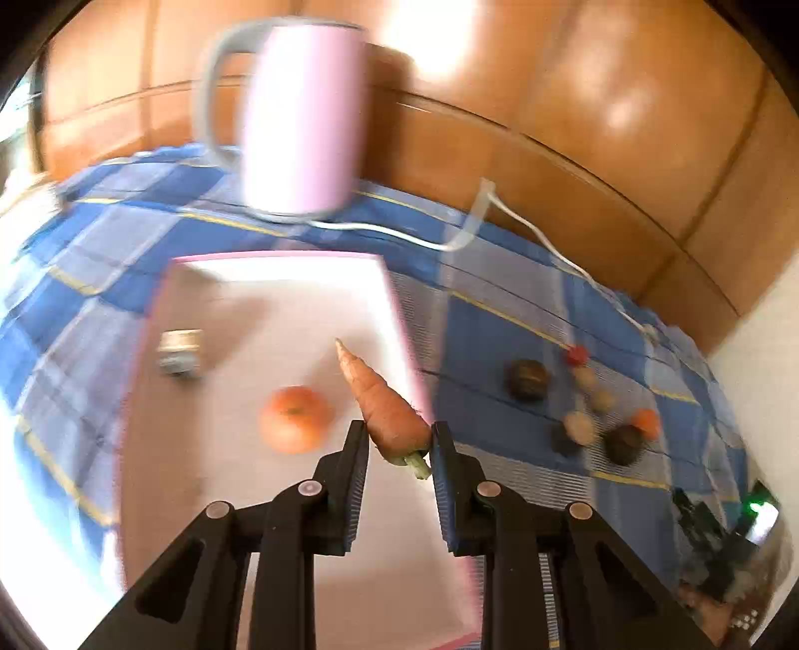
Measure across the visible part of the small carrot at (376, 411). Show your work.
Real size ≈ 1.7 cm
Endpoints: (365, 422), (398, 393)
Size in the image = √((398 − 365)² + (422 − 393)²) = 44 px
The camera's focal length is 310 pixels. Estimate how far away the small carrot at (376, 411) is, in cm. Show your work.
Distance = focal length × real size / size in the image = 310 × 1.7 / 44 = 12.0 cm
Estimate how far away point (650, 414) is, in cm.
25.2
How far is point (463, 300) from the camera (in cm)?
30.6
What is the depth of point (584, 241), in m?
0.44
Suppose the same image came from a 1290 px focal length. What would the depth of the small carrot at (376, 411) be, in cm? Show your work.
Distance = focal length × real size / size in the image = 1290 × 1.7 / 44 = 49.8 cm
